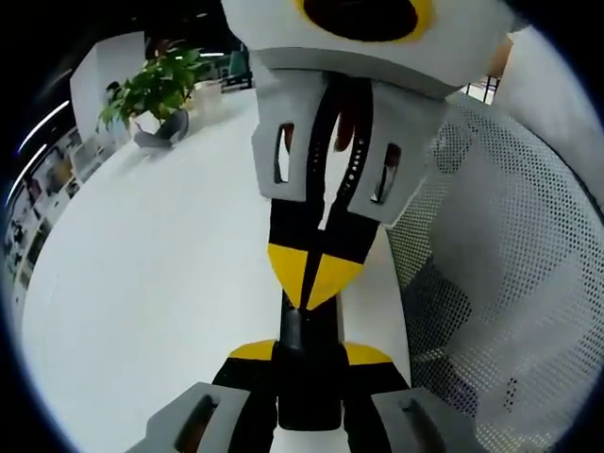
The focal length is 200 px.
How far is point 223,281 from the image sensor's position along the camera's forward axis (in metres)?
0.158

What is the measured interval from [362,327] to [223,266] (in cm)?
12.9

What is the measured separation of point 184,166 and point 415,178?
1.244 ft

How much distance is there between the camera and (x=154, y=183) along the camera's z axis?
0.271 m

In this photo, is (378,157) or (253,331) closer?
(378,157)

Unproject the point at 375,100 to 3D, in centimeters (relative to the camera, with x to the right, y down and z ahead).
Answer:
(2.5, -5.7, 6.1)

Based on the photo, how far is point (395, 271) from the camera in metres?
0.164

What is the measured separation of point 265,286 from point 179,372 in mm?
106

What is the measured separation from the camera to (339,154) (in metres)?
0.297

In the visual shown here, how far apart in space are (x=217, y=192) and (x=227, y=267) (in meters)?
0.125

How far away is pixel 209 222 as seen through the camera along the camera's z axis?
20.3 centimetres

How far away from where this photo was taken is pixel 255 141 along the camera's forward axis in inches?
3.07

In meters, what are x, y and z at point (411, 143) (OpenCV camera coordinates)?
(0.042, -0.041, 0.068)

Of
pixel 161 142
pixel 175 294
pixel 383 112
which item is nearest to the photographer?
pixel 383 112

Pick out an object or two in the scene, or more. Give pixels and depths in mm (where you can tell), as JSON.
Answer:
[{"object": "potted plant", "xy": [156, 90]}, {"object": "black remote control", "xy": [307, 377], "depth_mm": 97}, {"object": "white desk", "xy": [142, 283]}]

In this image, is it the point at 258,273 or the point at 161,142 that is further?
the point at 161,142

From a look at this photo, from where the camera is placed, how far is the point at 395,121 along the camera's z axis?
0.211ft

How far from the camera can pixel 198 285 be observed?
6.08 inches
